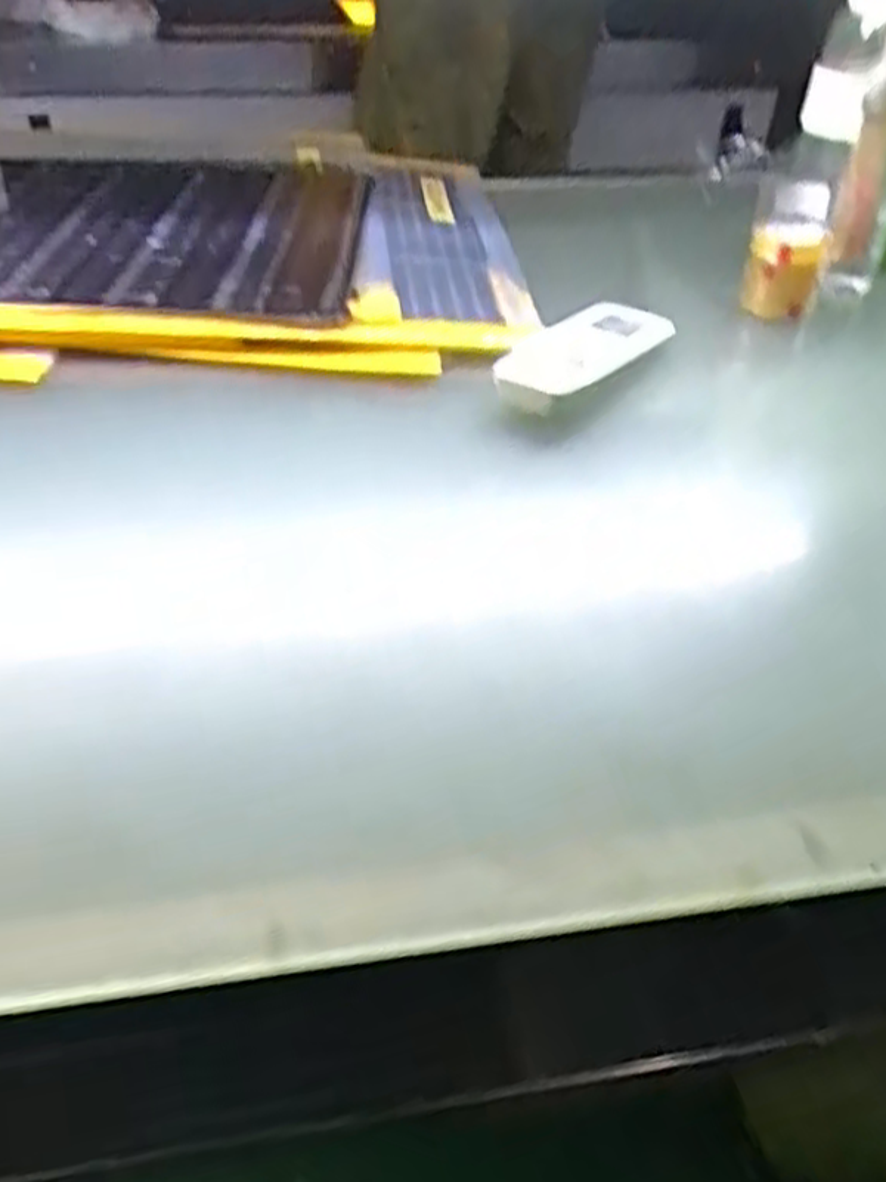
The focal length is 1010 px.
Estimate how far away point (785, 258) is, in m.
0.670
